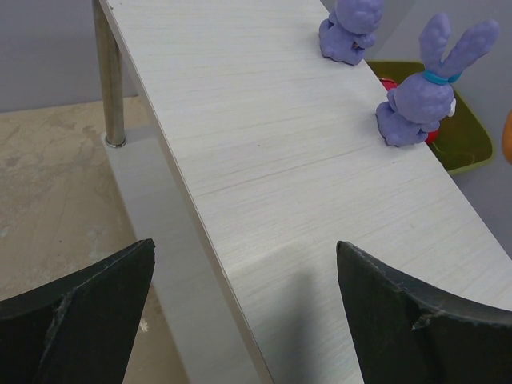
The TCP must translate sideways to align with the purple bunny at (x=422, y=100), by 0.111 m to the right.
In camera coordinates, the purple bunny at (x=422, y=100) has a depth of 0.197 m.
